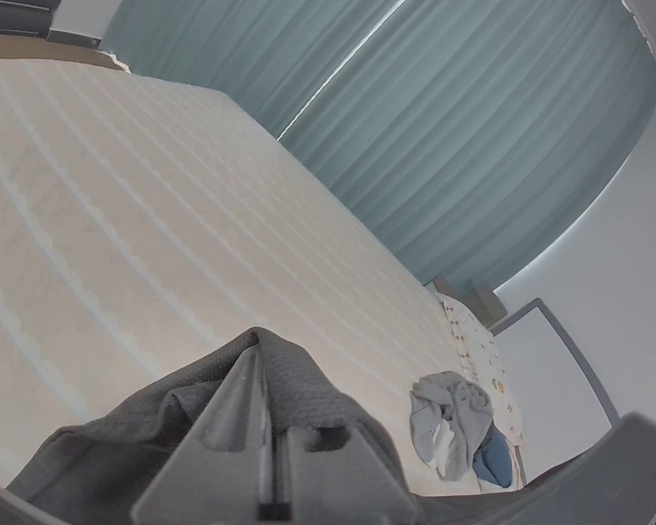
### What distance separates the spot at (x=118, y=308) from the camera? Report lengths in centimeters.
Roughly 21 cm

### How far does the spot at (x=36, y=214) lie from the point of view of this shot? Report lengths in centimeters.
Roughly 16 cm

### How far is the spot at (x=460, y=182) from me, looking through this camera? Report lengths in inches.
Roughly 54 in

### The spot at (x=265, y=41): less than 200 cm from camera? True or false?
True

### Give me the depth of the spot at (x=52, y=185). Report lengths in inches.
Roughly 8 in

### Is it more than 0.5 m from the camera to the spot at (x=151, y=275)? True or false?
False

